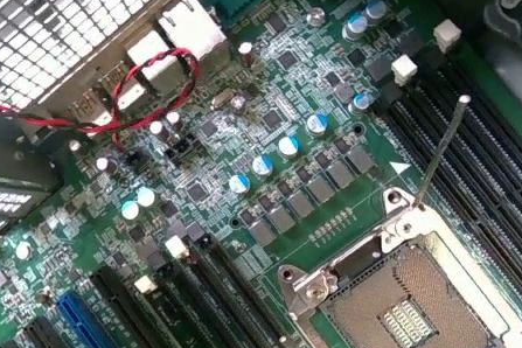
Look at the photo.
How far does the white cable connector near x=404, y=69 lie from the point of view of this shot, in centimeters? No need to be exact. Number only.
18

